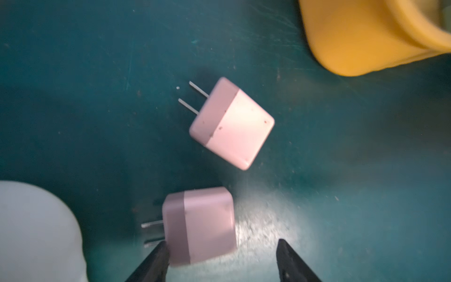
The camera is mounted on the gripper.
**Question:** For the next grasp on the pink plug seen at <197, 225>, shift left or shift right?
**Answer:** left

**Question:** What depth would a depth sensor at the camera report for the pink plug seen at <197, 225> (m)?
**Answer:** 0.098

